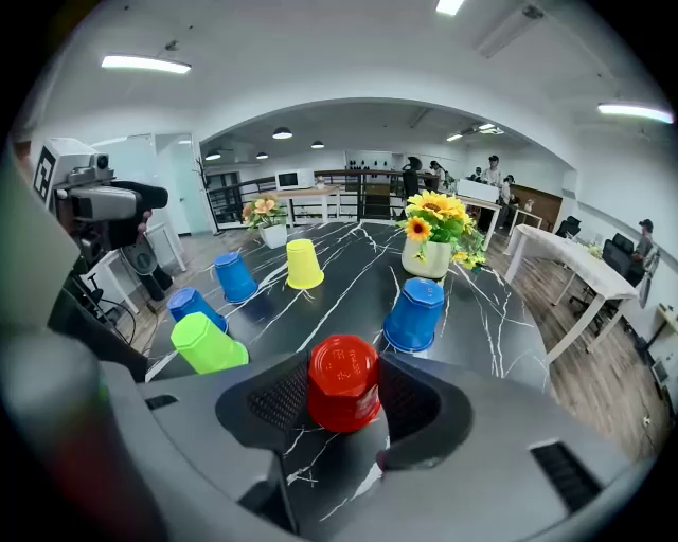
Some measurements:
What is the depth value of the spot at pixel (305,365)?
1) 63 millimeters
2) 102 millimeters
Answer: 2)
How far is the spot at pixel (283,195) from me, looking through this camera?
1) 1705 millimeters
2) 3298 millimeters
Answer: 1)
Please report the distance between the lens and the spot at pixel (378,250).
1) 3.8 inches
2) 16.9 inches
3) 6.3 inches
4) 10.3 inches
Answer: 2)
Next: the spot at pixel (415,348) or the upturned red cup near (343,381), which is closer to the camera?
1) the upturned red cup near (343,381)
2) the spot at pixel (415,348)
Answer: 1)
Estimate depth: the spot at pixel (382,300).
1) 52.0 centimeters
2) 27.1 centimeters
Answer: 2)
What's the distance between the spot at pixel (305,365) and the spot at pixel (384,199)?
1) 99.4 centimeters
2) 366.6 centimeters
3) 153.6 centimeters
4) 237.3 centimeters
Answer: 2)
